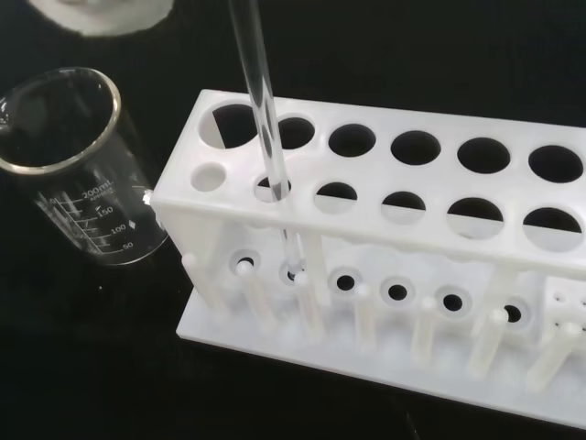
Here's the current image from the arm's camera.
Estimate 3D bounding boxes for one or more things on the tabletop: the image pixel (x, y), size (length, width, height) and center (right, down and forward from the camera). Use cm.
white object: [556, 352]; [0.9, 0.8, 6.5]; [10.9, 6.2, 24.1] cm
white object: [486, 346]; [0.9, 0.9, 6.7]; [8.4, 5.7, 24.7] cm
white object: [364, 313]; [0.9, 0.9, 6.4]; [3.4, 4.9, 26.2] cm
white object: [422, 342]; [1.0, 0.8, 6.2]; [5.9, 5.4, 25.6] cm
white object: [255, 292]; [1.0, 0.9, 6.5]; [-1.6, 4.1, 27.5] cm
white object: [312, 319]; [0.9, 0.9, 6.5]; [1.0, 4.5, 26.7] cm
white object: [215, 301]; [0.9, 0.6, 7.0]; [-4.1, 3.7, 27.8] cm

